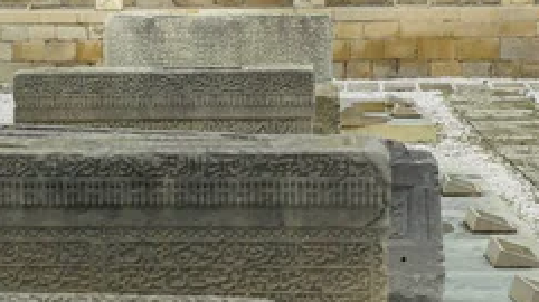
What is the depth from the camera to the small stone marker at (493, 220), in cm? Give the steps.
Edges: (463, 223), (516, 227)
Actual size parallel to the image plane ≈ 23.6 cm
Size in pixels = √((516 − 463)² + (227 − 223)²) = 53 px
Focal length ≈ 1620 px
Depth = focal length × actual size / size in pixels = 1620 × 23.6 / 53 = 721.4 cm
